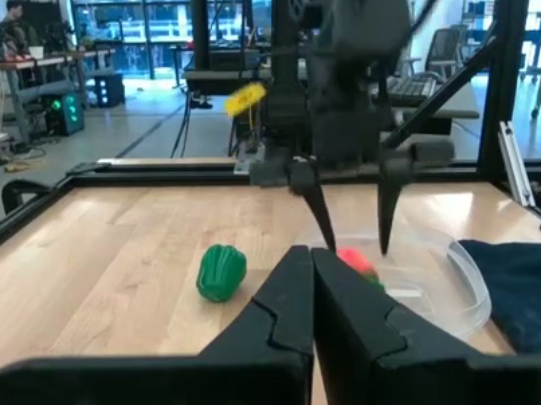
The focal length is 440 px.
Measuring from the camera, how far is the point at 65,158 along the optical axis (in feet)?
11.43

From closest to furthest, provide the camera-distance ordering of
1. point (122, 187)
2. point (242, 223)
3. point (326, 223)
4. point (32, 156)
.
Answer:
point (326, 223), point (242, 223), point (122, 187), point (32, 156)

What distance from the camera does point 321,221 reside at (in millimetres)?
407

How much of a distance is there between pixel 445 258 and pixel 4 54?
4.35 meters

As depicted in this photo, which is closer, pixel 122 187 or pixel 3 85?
pixel 122 187

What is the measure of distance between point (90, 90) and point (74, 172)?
182.36 inches

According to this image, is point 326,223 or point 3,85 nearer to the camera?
point 326,223

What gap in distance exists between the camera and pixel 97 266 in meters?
0.50

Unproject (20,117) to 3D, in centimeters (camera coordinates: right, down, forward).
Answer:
(-223.2, -76.3, 386.4)

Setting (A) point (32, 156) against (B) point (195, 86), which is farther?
(A) point (32, 156)

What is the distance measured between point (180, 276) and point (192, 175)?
30.4cm

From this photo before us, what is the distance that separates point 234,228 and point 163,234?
9.4 cm

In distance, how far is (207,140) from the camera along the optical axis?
350.5 cm

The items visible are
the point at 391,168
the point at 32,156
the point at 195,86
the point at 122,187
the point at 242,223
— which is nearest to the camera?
the point at 391,168

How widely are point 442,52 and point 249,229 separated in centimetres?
410.1

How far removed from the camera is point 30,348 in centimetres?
37.5

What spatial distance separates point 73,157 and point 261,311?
381.1 centimetres

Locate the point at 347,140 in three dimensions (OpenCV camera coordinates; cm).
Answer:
(6.3, -5.1, 35.7)

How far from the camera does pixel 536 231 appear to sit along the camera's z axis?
55.2 cm

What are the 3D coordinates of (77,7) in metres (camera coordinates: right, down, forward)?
(-2.107, -2.128, 4.680)

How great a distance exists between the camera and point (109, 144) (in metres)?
3.87

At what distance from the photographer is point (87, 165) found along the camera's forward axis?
0.81m

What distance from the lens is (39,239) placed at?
57.1 cm
